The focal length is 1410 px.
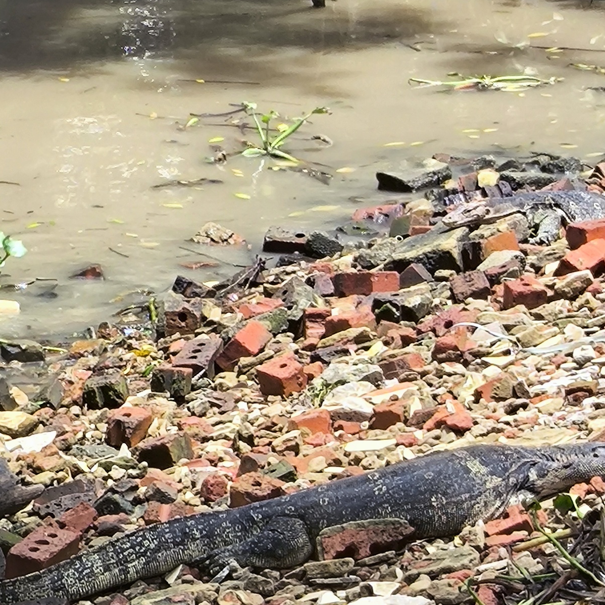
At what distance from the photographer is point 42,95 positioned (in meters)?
9.68

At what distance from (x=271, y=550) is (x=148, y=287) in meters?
3.04

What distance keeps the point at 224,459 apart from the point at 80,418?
829mm

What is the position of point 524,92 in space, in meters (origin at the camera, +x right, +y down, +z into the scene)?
(1.49, -1.41, 9.52)

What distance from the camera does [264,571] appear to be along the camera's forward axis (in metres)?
3.92

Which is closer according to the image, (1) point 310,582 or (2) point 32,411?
(1) point 310,582

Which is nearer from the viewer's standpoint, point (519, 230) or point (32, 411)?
point (32, 411)

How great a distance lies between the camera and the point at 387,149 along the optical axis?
864 centimetres

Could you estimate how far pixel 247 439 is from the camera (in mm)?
4963

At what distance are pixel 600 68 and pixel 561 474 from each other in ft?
21.4

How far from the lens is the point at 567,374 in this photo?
4935mm

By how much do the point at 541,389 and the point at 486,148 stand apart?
386 centimetres

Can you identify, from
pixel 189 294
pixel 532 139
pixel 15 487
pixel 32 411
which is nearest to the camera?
pixel 15 487

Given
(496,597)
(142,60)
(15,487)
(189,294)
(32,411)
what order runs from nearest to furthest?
1. (496,597)
2. (15,487)
3. (32,411)
4. (189,294)
5. (142,60)

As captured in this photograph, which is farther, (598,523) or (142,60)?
(142,60)

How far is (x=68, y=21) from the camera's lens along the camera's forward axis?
11548 millimetres

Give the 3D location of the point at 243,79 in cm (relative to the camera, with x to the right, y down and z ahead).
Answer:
(-42, -157, 991)

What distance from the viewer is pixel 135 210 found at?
775cm

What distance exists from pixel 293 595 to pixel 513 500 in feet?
2.34

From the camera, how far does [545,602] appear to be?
125 inches

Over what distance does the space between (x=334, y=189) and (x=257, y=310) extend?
77.3 inches

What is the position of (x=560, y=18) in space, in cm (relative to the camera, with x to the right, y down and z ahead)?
(205, -225, 1125)

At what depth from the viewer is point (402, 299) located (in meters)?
5.99
